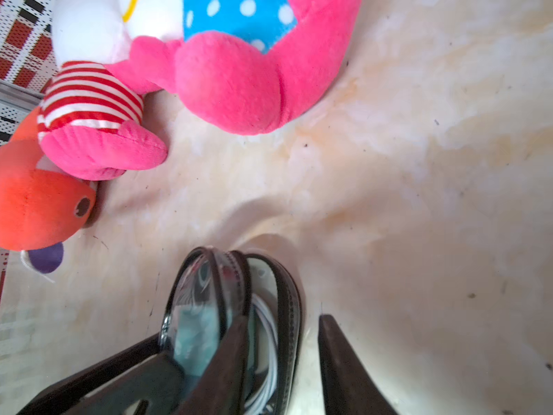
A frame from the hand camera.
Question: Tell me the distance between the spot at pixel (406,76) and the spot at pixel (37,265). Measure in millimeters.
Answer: 376 mm

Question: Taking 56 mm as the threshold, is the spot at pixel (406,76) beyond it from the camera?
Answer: yes

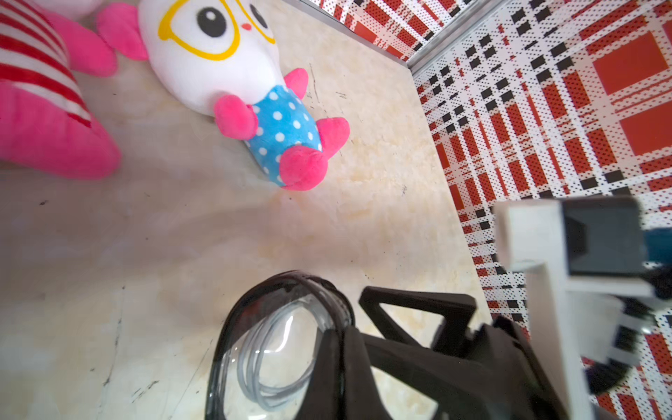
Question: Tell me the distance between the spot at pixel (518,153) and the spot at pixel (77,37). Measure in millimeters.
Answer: 704 mm

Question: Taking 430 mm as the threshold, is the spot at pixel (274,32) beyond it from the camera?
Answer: no

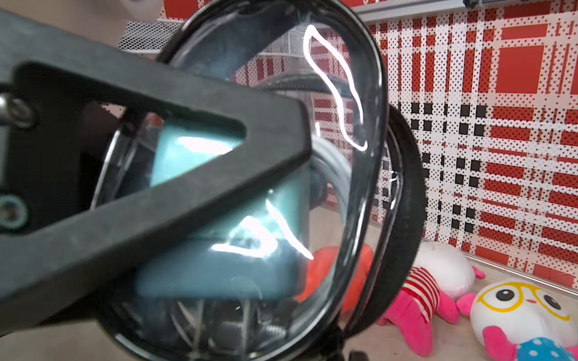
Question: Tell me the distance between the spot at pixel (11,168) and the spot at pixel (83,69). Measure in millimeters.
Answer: 25 mm

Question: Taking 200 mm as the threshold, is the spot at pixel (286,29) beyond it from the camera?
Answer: no

